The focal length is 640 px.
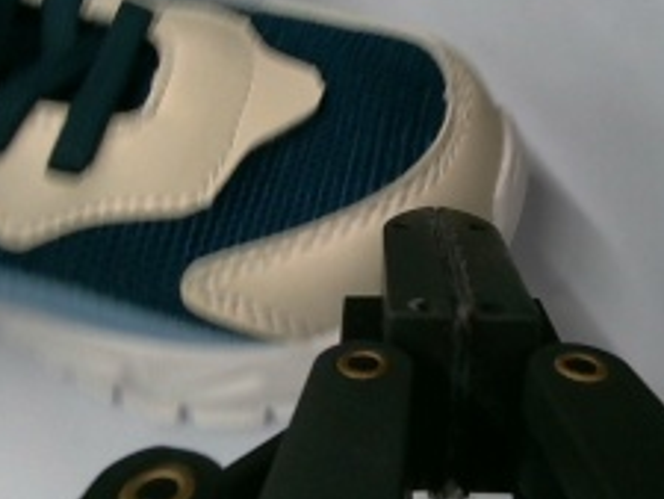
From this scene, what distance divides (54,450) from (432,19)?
0.494 ft

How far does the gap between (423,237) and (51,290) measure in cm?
7.2

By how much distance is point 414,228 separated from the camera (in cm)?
9.8

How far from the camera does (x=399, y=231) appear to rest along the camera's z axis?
0.320 ft

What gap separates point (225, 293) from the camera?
12.1cm

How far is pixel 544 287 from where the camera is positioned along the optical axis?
0.447 feet

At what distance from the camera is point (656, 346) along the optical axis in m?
0.124

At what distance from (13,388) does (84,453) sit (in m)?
0.029

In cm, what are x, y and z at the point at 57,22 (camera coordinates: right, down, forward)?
(-6.1, -5.1, 14.4)

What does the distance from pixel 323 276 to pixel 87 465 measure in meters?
0.080

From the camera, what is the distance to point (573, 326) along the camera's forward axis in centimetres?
13.1

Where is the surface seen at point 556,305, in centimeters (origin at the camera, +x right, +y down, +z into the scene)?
(4.8, 1.2, 13.4)

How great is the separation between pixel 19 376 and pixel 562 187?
139 millimetres

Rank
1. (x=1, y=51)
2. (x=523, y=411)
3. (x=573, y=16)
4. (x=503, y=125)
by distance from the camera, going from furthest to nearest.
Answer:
(x=573, y=16) > (x=1, y=51) > (x=503, y=125) > (x=523, y=411)

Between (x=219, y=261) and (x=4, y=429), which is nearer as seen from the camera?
(x=219, y=261)

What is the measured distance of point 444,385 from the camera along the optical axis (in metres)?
0.078

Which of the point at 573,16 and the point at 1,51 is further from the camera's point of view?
the point at 573,16

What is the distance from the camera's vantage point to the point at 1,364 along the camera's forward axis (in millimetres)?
166

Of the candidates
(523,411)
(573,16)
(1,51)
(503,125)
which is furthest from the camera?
(573,16)

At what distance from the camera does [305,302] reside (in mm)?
105

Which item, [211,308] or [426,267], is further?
[211,308]

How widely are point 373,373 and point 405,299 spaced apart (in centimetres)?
1.2

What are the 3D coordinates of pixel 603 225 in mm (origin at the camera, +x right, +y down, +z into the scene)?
(61, -5, 139)
